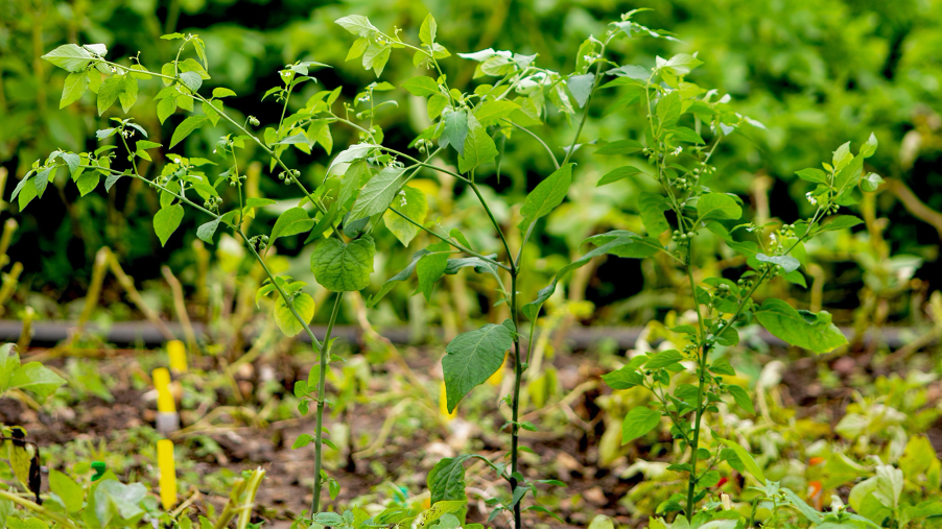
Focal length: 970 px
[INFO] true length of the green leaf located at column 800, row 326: 9.1 centimeters
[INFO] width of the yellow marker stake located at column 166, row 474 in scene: 1.9 centimeters
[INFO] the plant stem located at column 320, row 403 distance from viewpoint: 93.3 centimeters
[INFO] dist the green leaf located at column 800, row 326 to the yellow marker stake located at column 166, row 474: 74.4 centimeters
